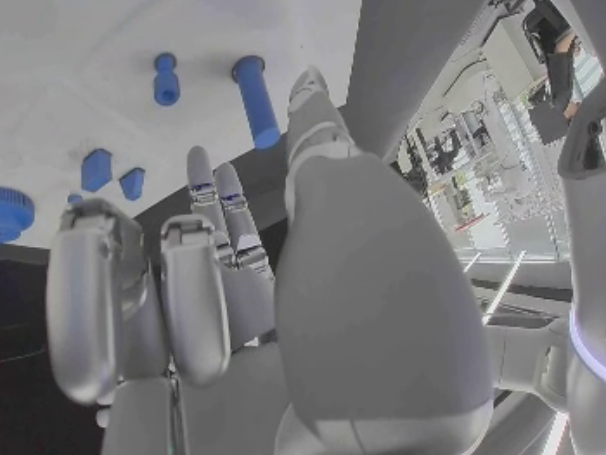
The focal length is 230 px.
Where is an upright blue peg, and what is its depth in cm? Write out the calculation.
Position in the image: (253, 99)
Edges: (245, 58), (266, 147)
Size in pixels = sqrt((266 - 245)^2 + (147 - 58)^2) = 91 px
Physical size ≈ 4.8 cm
Distance = focal length * physical size / size in pixels = 230 * 4.8 / 91 = 12.1 cm
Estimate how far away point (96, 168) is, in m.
0.124
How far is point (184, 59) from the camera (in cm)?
11.2
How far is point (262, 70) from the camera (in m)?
0.149
